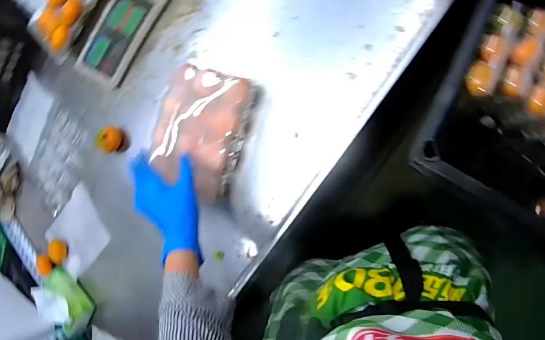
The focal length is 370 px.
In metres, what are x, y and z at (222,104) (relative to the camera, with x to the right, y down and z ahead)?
(-0.080, -0.102, 0.571)

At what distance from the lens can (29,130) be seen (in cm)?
84.3

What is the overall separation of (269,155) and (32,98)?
0.72 m

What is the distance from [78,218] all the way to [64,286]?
0.555ft

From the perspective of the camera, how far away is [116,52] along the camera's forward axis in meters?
0.68

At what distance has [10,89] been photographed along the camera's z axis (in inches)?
32.36

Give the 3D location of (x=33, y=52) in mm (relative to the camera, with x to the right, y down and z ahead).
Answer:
(-665, -314, 815)

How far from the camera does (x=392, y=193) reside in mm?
1690

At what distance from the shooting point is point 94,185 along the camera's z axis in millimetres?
744

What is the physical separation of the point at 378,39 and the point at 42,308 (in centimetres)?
90.8

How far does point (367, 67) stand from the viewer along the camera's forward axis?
1.746 feet

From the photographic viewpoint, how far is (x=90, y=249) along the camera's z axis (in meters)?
0.75

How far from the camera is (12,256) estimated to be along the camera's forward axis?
85.8cm

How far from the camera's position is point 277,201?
0.59 meters

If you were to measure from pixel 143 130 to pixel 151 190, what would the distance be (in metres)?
0.23

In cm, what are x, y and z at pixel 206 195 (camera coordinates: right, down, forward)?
(-10.7, 4.1, 58.8)
